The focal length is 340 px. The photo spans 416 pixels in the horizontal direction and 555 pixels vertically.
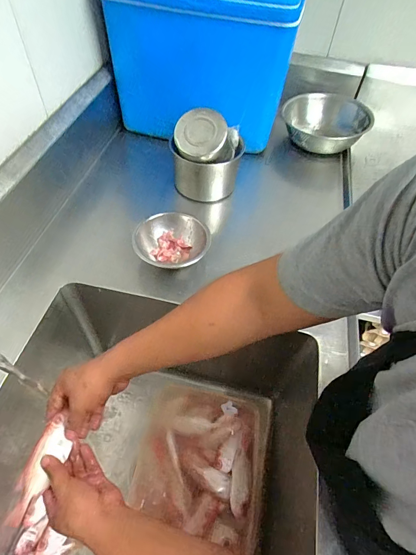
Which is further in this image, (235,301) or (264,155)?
(264,155)

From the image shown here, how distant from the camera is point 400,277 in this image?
10.25 inches

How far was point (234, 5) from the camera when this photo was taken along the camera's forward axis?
2.290 ft

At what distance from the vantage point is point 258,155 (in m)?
0.952

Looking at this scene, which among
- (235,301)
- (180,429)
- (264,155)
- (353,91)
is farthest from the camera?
(353,91)

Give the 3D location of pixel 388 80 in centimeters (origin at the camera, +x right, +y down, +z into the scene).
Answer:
(55.0, -59.9, 102.6)

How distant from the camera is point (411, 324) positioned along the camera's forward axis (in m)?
0.269

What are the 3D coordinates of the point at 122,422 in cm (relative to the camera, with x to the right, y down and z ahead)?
(-21.5, 36.5, 85.1)

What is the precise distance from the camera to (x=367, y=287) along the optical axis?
0.963 feet

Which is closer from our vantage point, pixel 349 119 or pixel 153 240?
pixel 153 240

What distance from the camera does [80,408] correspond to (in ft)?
1.485

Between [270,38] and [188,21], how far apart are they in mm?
197

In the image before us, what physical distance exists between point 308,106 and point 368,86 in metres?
0.193

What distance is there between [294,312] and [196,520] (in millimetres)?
538

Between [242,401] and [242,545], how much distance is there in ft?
0.882

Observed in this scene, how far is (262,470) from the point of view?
73.6 centimetres

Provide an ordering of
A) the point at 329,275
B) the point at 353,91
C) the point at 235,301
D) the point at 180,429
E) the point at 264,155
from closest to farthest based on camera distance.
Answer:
1. the point at 329,275
2. the point at 235,301
3. the point at 180,429
4. the point at 264,155
5. the point at 353,91

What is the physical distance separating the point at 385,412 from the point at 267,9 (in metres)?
0.767

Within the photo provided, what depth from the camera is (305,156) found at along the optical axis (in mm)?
959

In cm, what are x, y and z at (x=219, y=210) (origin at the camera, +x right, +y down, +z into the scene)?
(3.0, -17.5, 87.2)

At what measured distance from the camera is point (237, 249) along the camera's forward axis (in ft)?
2.585

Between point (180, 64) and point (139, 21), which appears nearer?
point (139, 21)

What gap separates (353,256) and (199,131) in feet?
1.785
